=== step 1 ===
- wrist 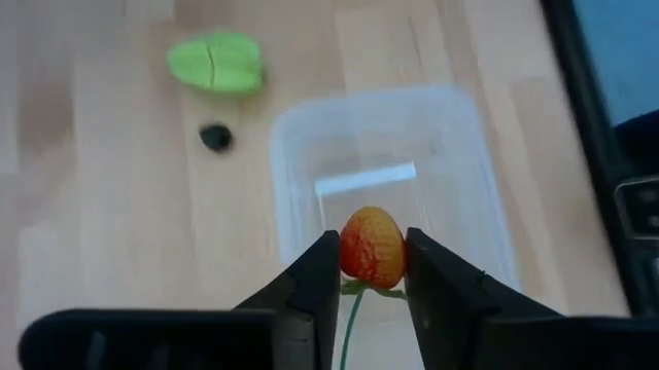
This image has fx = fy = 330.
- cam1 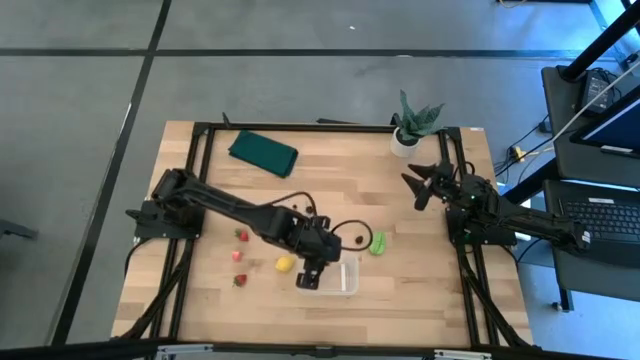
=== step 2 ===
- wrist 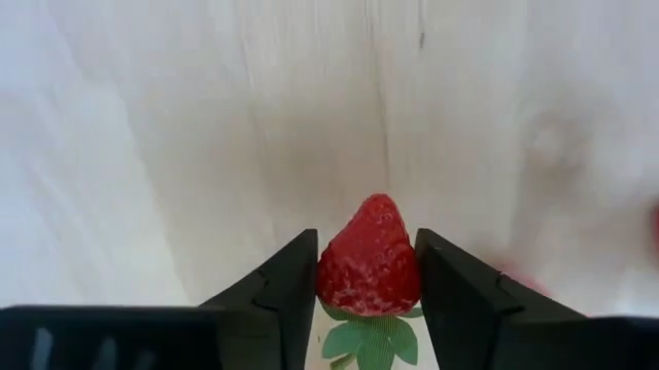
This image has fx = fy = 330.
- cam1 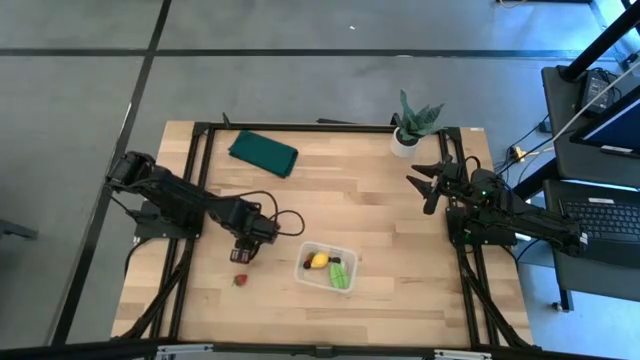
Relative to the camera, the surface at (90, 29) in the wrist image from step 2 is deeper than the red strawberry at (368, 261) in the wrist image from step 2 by 24 millimeters.
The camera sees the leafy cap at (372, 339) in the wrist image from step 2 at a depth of 96 millimeters.
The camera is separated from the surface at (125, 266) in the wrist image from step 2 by 139 millimeters.
